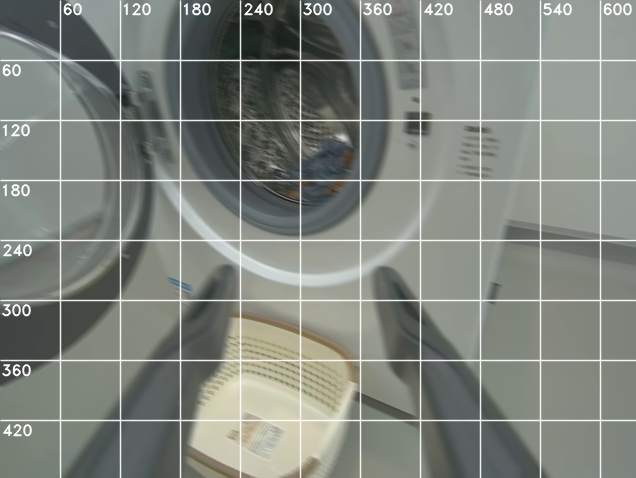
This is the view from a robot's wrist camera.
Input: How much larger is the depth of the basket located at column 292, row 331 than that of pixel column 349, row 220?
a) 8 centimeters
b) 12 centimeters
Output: b) 12 centimeters
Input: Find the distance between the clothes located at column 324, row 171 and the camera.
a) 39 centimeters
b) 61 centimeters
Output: b) 61 centimeters
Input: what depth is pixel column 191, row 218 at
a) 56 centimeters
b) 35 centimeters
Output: a) 56 centimeters
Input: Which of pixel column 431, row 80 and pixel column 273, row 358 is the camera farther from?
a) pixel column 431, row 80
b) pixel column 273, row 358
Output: b) pixel column 273, row 358
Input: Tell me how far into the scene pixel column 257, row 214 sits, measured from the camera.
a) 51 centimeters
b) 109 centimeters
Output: a) 51 centimeters
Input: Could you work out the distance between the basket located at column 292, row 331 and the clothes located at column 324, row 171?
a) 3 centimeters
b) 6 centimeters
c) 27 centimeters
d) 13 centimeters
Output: c) 27 centimeters
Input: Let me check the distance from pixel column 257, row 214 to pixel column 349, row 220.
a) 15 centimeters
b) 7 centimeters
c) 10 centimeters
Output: a) 15 centimeters
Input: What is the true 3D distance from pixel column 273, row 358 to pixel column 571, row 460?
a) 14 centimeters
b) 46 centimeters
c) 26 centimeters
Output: b) 46 centimeters
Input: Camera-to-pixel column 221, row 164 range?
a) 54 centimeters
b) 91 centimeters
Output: a) 54 centimeters
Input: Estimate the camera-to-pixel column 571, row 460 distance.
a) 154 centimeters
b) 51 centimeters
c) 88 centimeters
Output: b) 51 centimeters
